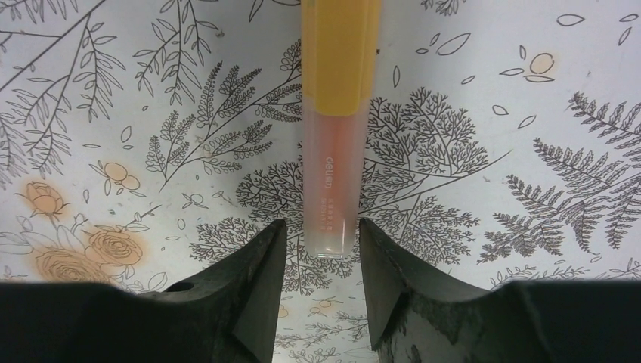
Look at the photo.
[request] Hey, is the yellow marker @ (336, 68) within 9.8 cm of your fingertips right now? (Y/N)
[reply] Y.
